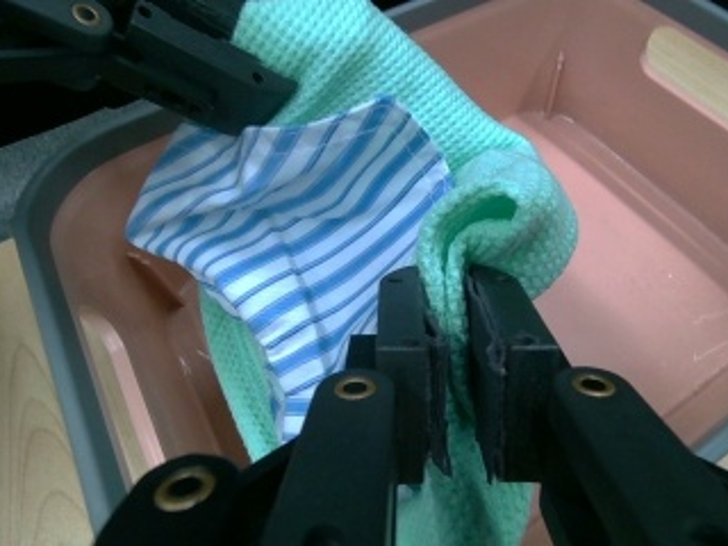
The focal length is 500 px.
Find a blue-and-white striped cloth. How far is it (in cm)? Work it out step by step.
Position in the image: (283, 210)
Endpoints: (217, 297), (426, 135)
Span in pixels = √((426 − 217)² + (297 − 135)²) = 264 px
Actual span ≈ 6.5 cm
Distance from the camera = focal length × actual span / span in pixels = 500 × 6.5 / 264 = 12.3 cm
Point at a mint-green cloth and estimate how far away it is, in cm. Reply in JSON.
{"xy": [499, 224], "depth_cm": 9.6}
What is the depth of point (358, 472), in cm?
5.4
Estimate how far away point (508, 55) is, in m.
0.259
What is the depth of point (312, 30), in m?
0.114
